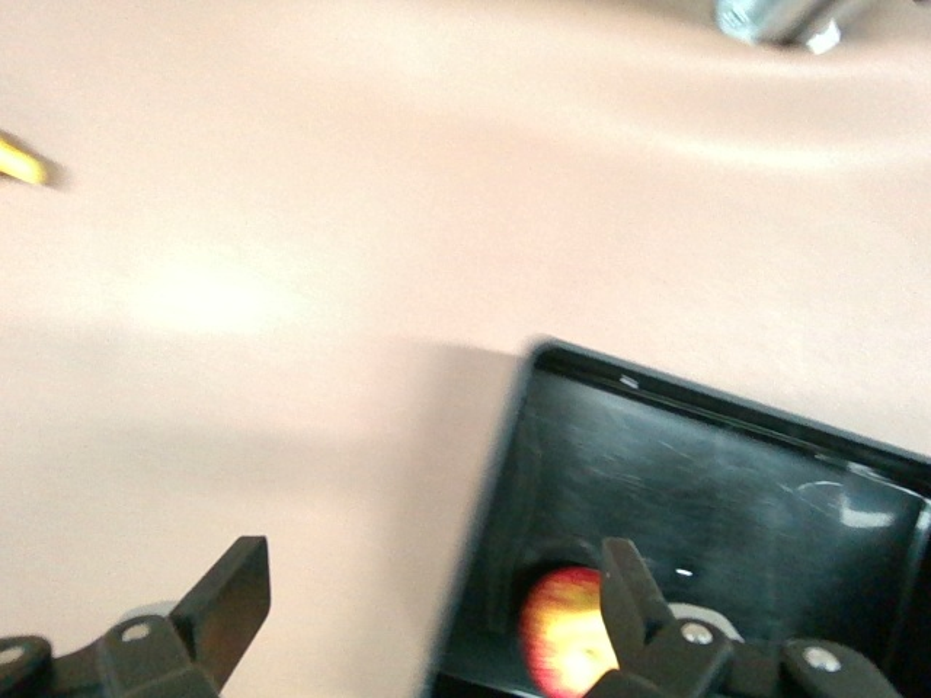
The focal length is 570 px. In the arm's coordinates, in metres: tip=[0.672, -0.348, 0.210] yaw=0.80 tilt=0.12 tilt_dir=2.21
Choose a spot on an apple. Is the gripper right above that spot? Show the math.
Apple: pixel (563, 636)
Where the gripper would land: (449, 458)
Error right in the image ≈ 0.063 m
Error up in the image ≈ -0.091 m
Image right, in the arm's axes = (cos(yaw), sin(yaw)) = (cos(0.80), sin(0.80)) = (0.697, 0.717)
Image up, in the arm's axes = (-sin(yaw), cos(yaw)) = (-0.717, 0.697)
Move = error right × image right + error up × image up = 0.063 × (0.697, 0.717) + (-0.091) × (-0.717, 0.697) = (0.109, -0.018) m
Target = tip + move = (0.672, -0.348) + (0.109, -0.018) = (0.781, -0.366) m
Length of the move = √(0.109² + (-0.018)²) = 0.110 m
Lined up (within 0.02 m)? 0.110 ≥ 0.02, so no
